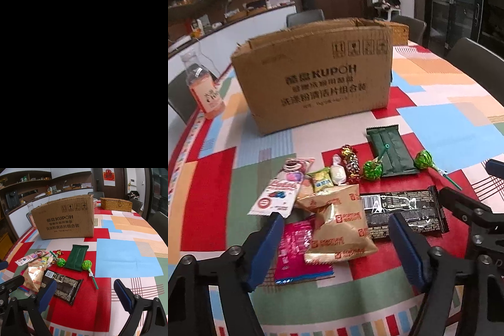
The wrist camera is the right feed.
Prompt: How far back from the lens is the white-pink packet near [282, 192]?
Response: 6.7 inches.

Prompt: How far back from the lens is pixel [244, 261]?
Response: 2.7 inches.

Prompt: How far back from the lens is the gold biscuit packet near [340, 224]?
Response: 5.7 inches.

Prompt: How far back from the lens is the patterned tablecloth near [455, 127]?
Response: 10.6 inches.

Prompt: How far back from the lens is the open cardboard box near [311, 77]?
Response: 9.0 inches.

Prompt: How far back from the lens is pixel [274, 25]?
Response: 54.7 inches.

